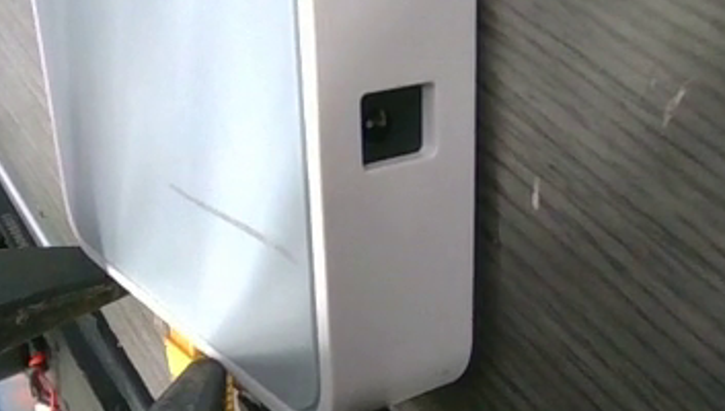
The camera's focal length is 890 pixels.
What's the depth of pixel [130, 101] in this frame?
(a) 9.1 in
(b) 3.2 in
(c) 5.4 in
(c) 5.4 in
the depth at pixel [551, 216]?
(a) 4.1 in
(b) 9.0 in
(a) 4.1 in
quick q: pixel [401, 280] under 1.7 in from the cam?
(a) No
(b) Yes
(a) No
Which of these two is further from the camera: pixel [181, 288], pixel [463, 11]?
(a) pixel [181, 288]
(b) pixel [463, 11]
(a) pixel [181, 288]
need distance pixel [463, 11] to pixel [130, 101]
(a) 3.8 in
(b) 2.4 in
(b) 2.4 in
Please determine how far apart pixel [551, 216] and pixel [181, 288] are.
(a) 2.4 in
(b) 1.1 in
(a) 2.4 in
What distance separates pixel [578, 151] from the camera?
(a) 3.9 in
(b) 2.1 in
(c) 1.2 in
(a) 3.9 in
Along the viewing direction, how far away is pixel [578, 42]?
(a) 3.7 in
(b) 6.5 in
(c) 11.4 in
(a) 3.7 in
